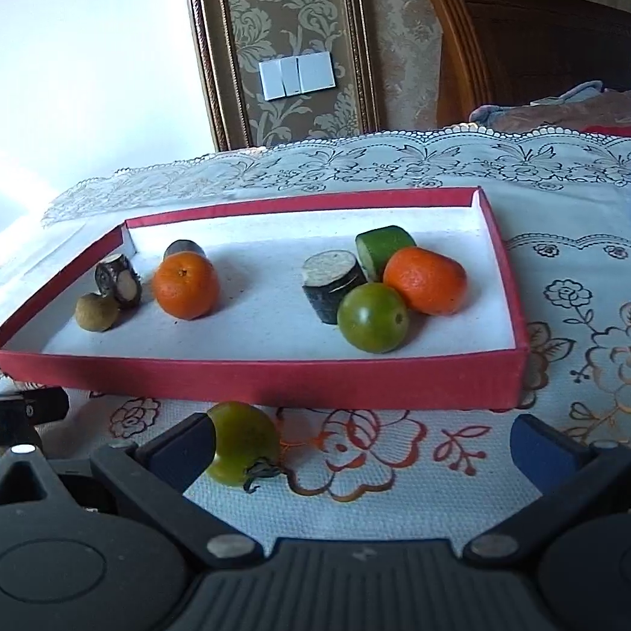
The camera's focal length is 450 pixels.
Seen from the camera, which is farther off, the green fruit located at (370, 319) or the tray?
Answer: tray
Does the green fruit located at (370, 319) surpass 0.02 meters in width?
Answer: Yep
